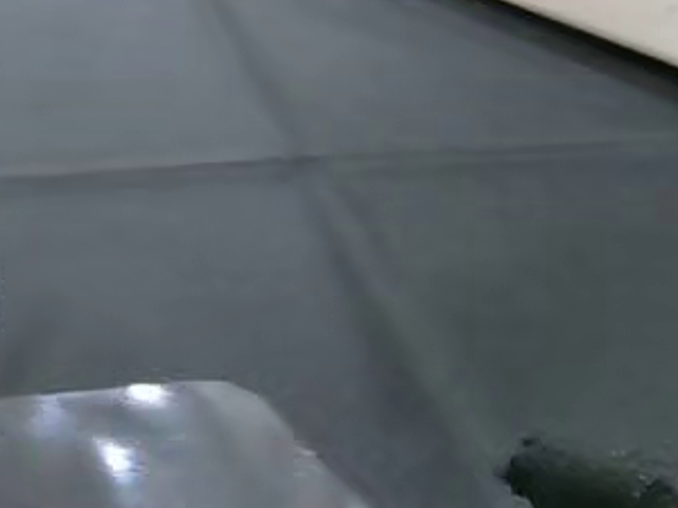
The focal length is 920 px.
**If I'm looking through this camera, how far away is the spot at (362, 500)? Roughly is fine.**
Depth: 15 cm.

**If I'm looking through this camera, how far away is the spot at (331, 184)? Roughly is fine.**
Depth: 23 cm.

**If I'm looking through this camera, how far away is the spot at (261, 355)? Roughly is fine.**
Depth: 18 cm.

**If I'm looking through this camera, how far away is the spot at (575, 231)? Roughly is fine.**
Depth: 23 cm.

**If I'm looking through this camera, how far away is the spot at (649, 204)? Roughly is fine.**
Depth: 25 cm.

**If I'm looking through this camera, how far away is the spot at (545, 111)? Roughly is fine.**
Depth: 28 cm.

